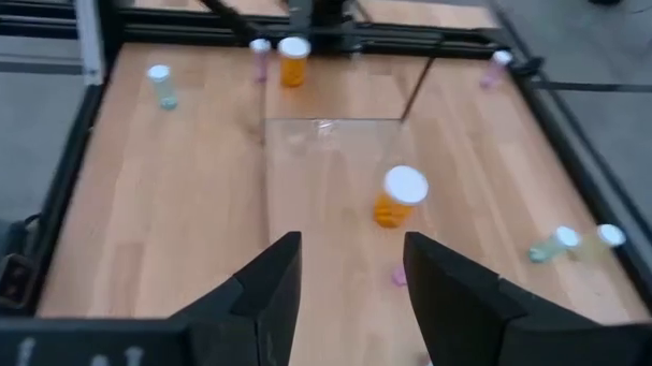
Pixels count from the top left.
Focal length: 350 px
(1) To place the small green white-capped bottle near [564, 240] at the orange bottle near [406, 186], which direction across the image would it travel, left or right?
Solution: left
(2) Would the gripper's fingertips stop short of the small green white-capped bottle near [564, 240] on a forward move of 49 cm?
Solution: No.
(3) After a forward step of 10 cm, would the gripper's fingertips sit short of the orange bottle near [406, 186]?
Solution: Yes.
